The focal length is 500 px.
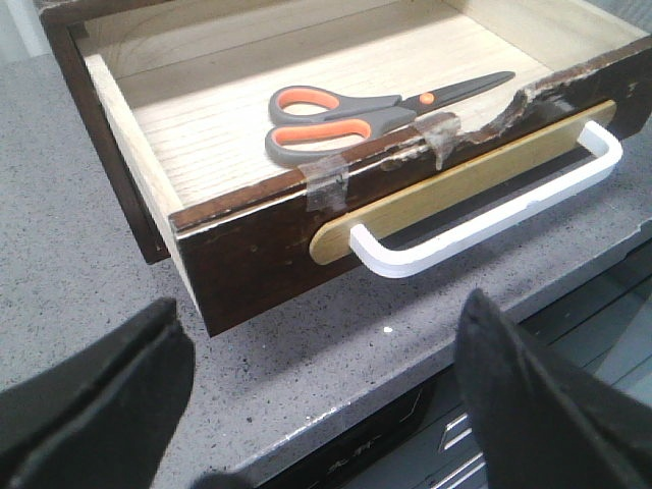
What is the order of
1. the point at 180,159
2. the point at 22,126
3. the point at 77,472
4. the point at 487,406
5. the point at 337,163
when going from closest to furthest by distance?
the point at 77,472 < the point at 487,406 < the point at 337,163 < the point at 180,159 < the point at 22,126

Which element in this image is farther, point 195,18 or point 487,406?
point 195,18

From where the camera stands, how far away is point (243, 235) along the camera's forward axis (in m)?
0.205

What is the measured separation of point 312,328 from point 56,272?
217mm

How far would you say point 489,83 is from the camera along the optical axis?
1.179 ft

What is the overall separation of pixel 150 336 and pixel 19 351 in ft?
1.097

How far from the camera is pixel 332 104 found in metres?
0.346

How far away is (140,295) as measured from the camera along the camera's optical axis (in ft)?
1.279

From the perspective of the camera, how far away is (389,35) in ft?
1.360

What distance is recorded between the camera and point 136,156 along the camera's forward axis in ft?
0.772

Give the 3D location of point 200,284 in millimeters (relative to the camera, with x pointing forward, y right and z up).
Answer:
(213, -54, -27)

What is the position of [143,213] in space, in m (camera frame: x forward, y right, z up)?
(0.378, -0.139, 0.006)

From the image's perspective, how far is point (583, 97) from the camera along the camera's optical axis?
26.5cm

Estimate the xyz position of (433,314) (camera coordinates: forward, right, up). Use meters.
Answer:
(0.368, 0.078, -0.068)

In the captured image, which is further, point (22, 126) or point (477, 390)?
point (22, 126)

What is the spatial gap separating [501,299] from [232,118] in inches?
9.29

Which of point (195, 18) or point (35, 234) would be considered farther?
point (35, 234)

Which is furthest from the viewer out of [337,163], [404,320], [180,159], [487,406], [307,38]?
[307,38]

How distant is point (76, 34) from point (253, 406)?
248 millimetres

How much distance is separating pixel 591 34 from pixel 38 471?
0.390 m

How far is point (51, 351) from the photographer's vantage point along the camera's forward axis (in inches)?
14.13

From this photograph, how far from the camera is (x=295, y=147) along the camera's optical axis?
12.66 inches

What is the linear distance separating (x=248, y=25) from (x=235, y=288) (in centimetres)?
25.5
